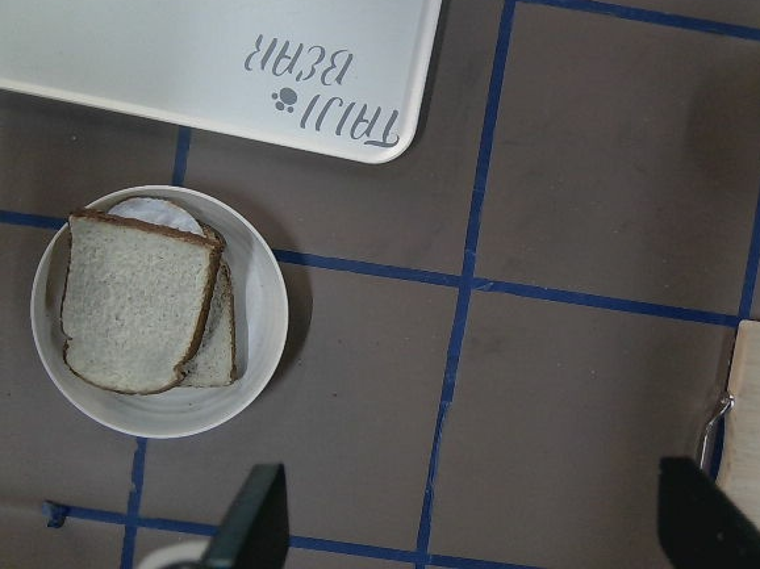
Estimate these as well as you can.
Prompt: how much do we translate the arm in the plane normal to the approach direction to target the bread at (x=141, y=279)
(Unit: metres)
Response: 0.224 to the left and 0.005 up

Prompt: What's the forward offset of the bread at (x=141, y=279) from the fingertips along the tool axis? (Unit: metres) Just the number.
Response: 0.299

